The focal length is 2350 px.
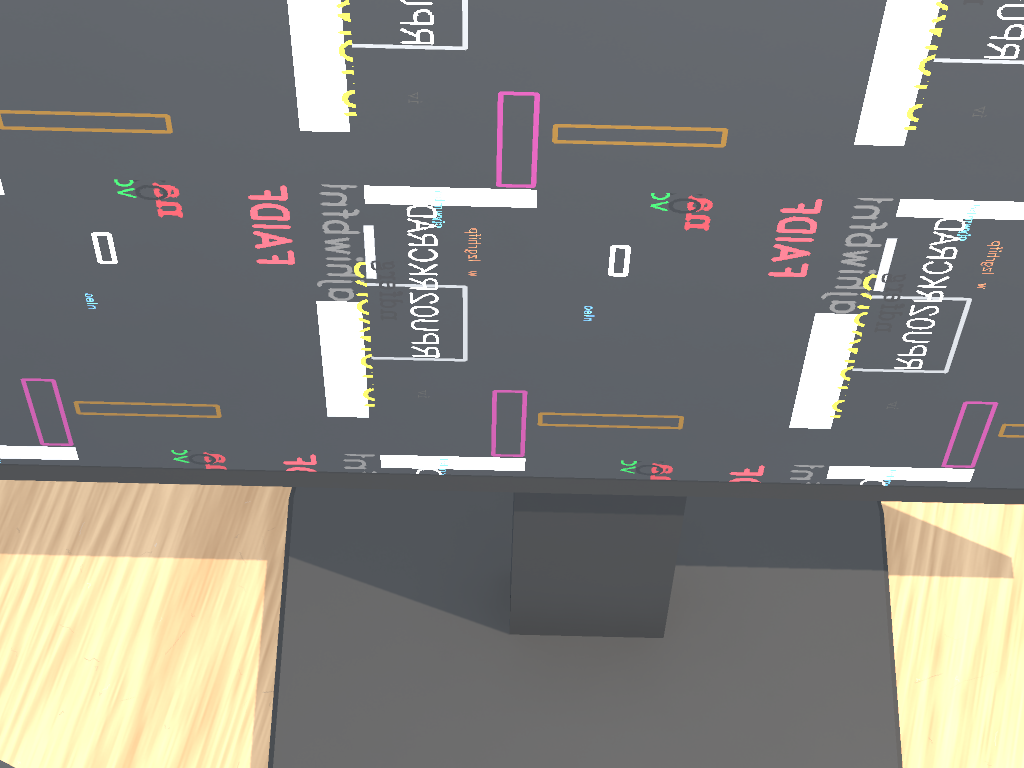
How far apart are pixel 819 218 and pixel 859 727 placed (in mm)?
275

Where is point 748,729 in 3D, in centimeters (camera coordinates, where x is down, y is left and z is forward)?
(12.1, -8.3, 82.1)

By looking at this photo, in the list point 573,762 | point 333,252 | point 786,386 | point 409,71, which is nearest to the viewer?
point 409,71

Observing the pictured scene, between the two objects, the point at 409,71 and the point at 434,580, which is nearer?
the point at 409,71

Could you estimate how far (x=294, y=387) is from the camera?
2.229 ft

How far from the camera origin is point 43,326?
25.76 inches

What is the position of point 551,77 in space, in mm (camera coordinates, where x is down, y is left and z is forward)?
(-73, -9, 558)

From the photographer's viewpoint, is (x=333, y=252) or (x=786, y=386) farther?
(x=786, y=386)

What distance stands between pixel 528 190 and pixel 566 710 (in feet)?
0.919

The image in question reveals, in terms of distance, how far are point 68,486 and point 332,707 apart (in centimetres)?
13.9

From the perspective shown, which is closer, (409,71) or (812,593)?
(409,71)

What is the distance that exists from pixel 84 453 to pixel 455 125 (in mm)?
200

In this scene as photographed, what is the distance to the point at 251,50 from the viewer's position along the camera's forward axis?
1.810 feet

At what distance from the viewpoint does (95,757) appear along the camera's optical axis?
2.697 ft

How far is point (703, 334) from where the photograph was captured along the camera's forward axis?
652 mm

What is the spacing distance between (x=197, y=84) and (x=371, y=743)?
1.055 feet

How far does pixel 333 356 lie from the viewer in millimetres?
665

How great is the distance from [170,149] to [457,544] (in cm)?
30.4

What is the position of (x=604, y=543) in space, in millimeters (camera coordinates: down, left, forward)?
(53, -31, 779)

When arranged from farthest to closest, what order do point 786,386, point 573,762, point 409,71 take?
point 573,762
point 786,386
point 409,71

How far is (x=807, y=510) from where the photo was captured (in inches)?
34.15

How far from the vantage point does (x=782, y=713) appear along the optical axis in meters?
0.824

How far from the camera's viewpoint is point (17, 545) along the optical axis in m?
0.865
